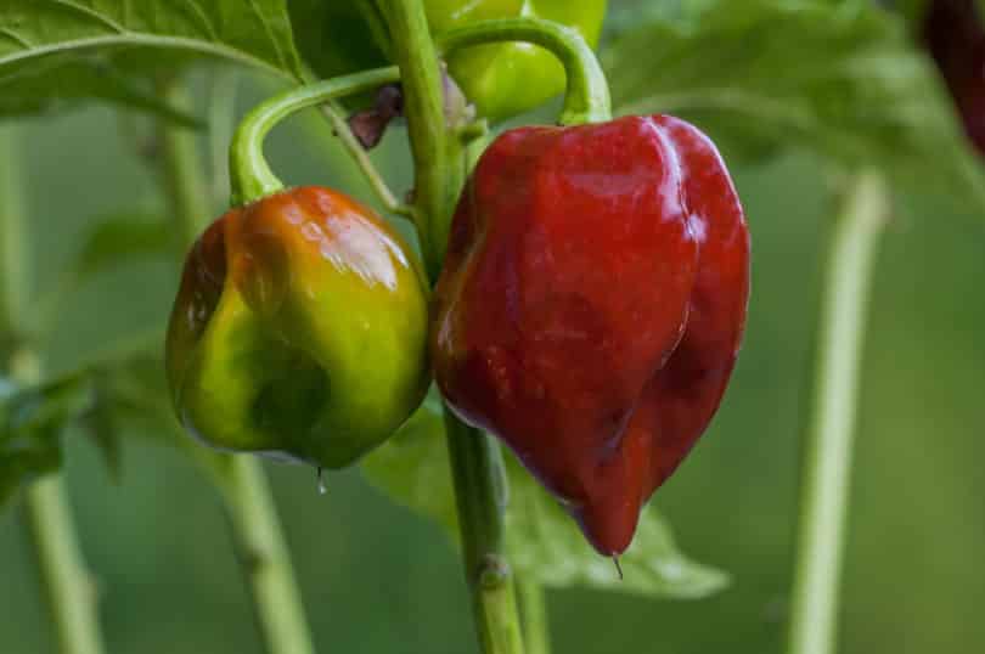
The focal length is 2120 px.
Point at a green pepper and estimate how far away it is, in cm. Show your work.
Position in the image: (297, 311)
Endpoints: (297, 89), (297, 457)
Apparent span = 457 - 89 = 368 px
True span: about 4.4 cm
Depth = focal length * true span / apparent span = 2120 * 4.4 / 368 = 25.3 cm
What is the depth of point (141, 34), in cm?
27.8
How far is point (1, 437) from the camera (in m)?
0.352
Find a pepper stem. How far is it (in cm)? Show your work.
Position in the image: (561, 46)
Endpoints: (477, 22), (611, 101)
Apparent span = sqrt((611 - 477)^2 + (101 - 22)^2) = 156 px
True span: about 1.9 cm
Depth = focal length * true span / apparent span = 2120 * 1.9 / 156 = 25.8 cm
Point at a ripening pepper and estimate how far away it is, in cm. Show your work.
Position in the image: (592, 305)
Endpoints: (589, 539), (607, 123)
Apparent span = sqrt((607 - 589)^2 + (539 - 123)^2) = 416 px
True span: about 4.8 cm
Depth = focal length * true span / apparent span = 2120 * 4.8 / 416 = 24.5 cm
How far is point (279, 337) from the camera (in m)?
0.256
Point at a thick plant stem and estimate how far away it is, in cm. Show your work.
Position in the image: (484, 535)
Endpoints: (450, 411), (501, 652)
Apparent span = sqrt((501 - 450)^2 + (652 - 411)^2) = 246 px
True span: about 3.1 cm
Depth = focal length * true span / apparent span = 2120 * 3.1 / 246 = 26.7 cm
